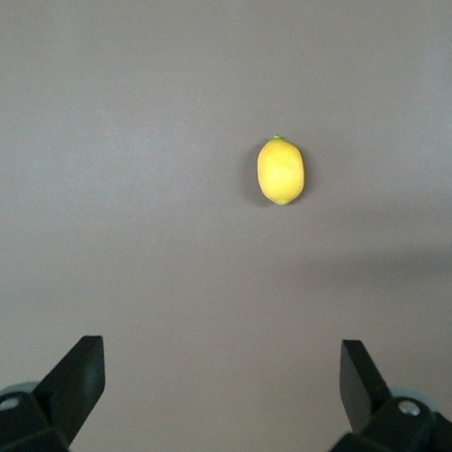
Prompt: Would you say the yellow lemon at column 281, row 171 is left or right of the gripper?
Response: Right

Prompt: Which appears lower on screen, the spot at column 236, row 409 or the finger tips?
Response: The spot at column 236, row 409

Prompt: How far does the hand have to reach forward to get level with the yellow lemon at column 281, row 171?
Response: 0.347 meters

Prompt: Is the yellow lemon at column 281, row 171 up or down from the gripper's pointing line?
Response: Up

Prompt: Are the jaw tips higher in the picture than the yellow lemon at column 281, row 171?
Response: No

